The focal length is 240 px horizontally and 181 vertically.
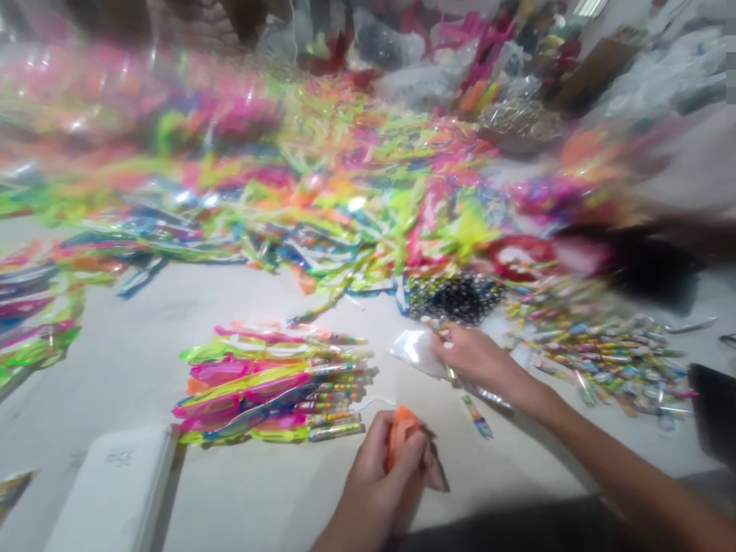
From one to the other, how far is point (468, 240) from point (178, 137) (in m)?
0.777

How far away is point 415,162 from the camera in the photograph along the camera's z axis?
0.684 m

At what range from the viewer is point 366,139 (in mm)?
874

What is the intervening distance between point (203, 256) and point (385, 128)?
942 millimetres

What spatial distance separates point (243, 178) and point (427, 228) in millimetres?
457

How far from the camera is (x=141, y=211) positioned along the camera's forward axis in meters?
0.462

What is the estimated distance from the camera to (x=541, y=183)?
614 mm

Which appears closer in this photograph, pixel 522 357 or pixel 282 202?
pixel 522 357

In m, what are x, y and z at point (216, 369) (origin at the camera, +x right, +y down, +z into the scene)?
(-0.183, 0.150, 0.306)

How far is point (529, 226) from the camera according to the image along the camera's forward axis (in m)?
0.599

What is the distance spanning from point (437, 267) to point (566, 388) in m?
0.316

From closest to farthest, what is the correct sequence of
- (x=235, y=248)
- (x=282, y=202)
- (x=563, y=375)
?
(x=563, y=375) < (x=235, y=248) < (x=282, y=202)

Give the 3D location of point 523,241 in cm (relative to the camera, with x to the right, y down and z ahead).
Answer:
(35.7, -10.5, 53.1)

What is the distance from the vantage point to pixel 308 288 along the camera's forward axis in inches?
16.54

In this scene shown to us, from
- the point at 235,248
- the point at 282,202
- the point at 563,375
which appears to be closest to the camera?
the point at 563,375

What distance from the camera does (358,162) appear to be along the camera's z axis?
708 mm

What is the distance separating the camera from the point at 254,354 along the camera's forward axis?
313 millimetres

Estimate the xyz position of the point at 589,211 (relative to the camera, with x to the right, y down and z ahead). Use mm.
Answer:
(561, -216, 576)

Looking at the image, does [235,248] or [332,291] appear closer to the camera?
[332,291]

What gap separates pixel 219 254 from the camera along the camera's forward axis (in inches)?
17.92

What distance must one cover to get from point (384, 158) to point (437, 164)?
0.160 metres

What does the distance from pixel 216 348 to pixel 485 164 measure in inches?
33.99
